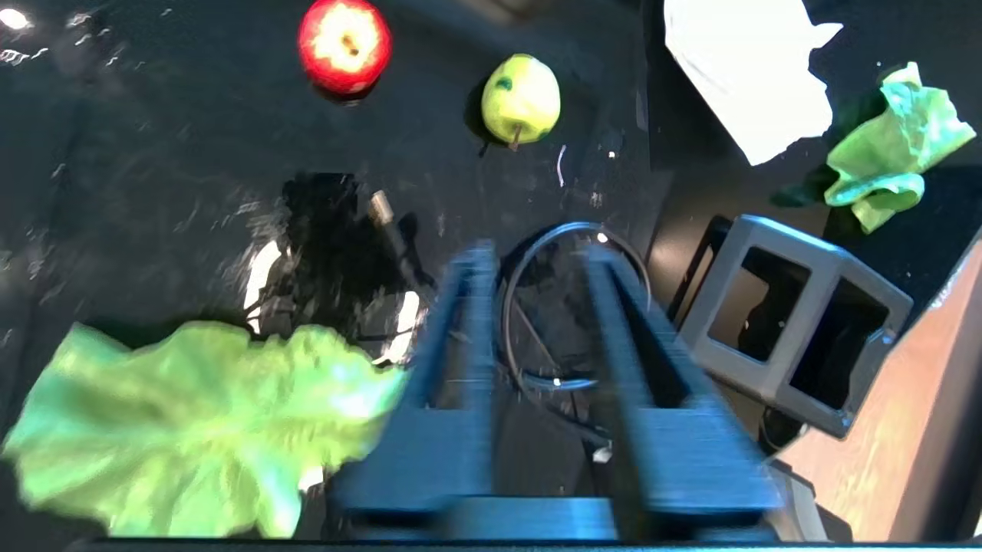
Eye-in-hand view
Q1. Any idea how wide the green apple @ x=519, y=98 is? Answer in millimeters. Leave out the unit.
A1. 35

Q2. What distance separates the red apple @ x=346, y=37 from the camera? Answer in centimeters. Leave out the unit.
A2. 18.9

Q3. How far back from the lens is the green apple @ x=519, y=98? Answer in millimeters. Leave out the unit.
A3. 215

